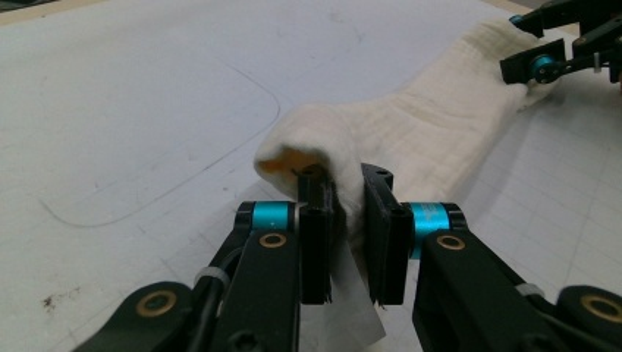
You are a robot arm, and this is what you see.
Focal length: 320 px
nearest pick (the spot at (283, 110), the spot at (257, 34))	the spot at (283, 110)
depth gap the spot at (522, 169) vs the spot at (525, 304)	15.0 cm
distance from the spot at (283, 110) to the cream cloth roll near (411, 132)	8.4 cm
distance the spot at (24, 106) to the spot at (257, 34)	17.5 cm
